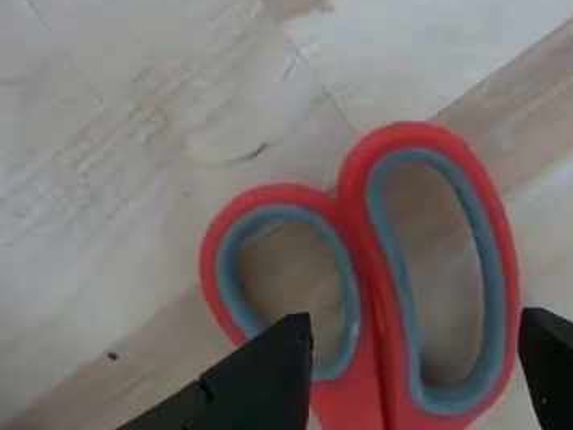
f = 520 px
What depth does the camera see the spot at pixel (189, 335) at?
0.135 meters

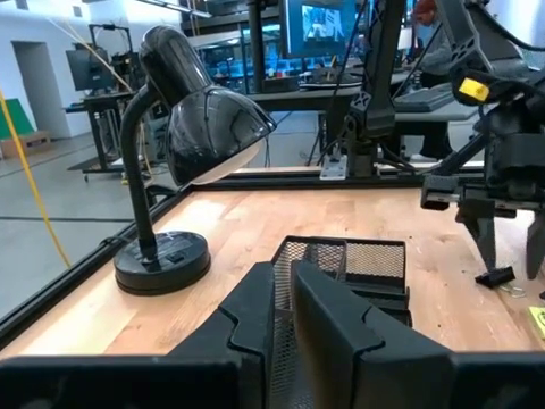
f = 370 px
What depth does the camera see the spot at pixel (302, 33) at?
1.265 meters

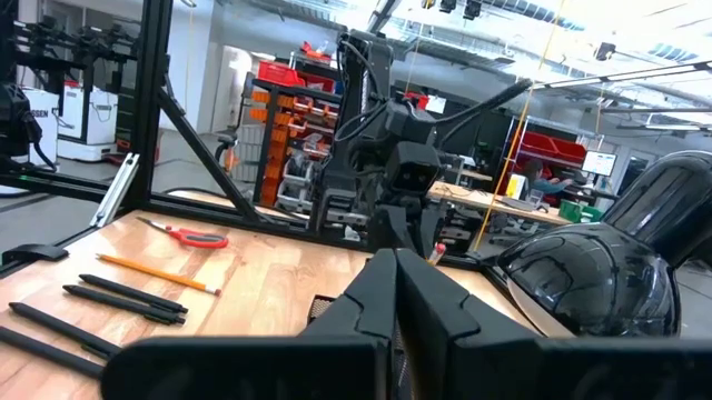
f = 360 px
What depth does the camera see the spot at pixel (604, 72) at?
4.386 meters

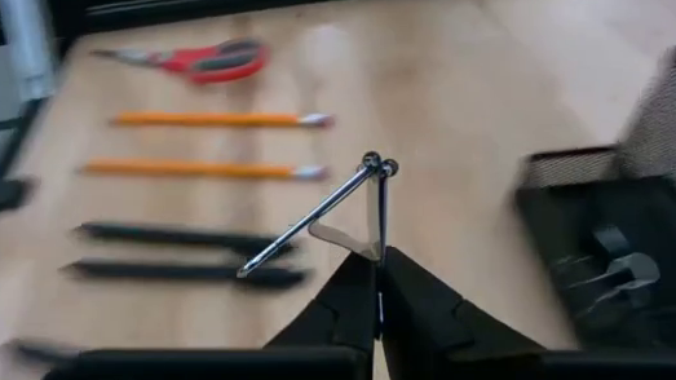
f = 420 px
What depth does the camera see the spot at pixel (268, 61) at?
0.381 meters

